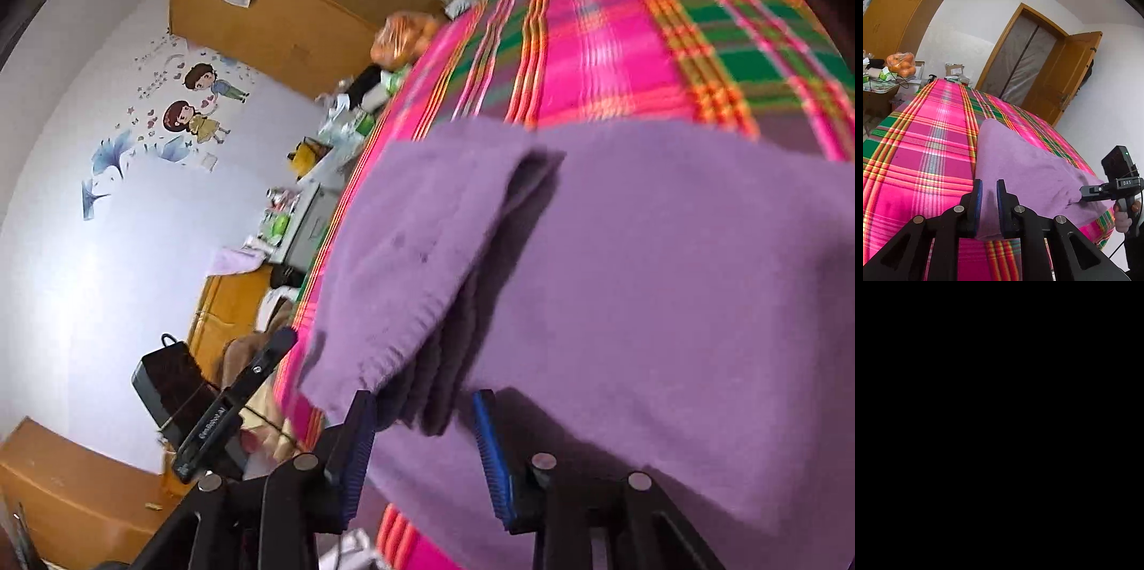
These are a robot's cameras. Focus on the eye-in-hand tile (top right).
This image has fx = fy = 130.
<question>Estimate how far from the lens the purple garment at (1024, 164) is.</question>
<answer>Looks like 20.6 centimeters.</answer>
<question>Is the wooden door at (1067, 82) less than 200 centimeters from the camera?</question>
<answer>Yes.</answer>
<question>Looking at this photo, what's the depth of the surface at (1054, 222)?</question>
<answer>Looks like 6.8 centimeters.</answer>
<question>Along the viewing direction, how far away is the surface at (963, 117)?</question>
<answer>Looks like 31.7 centimeters.</answer>
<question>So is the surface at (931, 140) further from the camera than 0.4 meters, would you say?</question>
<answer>No.</answer>
